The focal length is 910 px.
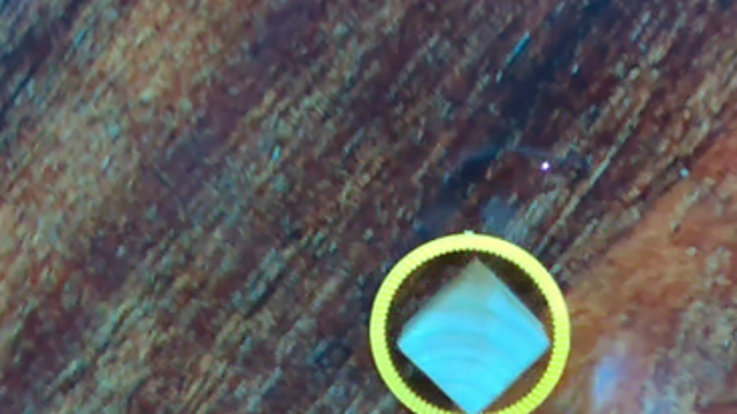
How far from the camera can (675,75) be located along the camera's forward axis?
269 mm

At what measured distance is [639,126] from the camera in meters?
0.270

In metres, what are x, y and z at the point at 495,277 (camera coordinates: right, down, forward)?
(0.038, 0.021, 0.273)

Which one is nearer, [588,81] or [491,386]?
[491,386]

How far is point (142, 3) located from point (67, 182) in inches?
2.29

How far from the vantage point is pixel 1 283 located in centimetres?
29.2

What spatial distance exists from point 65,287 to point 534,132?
15.0 centimetres

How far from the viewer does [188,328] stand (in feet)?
0.940

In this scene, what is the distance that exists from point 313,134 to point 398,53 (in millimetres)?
35

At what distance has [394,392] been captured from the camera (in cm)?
28.0

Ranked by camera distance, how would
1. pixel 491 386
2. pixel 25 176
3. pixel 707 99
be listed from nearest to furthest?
1. pixel 491 386
2. pixel 707 99
3. pixel 25 176

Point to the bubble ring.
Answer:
[469, 330]

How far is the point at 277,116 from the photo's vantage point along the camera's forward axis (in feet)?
0.924

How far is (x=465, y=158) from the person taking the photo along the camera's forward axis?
10.87 inches

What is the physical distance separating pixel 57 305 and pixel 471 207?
130 millimetres

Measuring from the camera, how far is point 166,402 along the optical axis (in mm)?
288

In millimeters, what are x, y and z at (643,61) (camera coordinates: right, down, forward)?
(82, -44, 270)

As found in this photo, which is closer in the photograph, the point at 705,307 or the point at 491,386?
the point at 491,386
